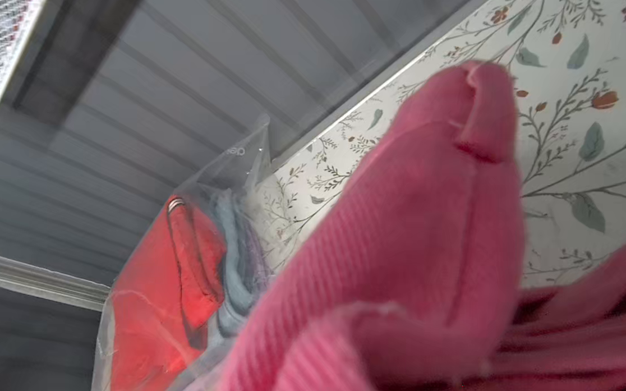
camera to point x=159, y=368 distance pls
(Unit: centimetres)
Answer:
roughly 45.0 cm
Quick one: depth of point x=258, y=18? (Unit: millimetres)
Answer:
roughly 459 mm
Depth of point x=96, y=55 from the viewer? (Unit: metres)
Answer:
roughly 0.456 m
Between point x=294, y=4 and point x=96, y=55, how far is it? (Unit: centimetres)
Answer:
roughly 24.9 cm
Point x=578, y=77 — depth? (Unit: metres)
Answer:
roughly 0.373 m
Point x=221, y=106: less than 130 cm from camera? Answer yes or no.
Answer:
yes
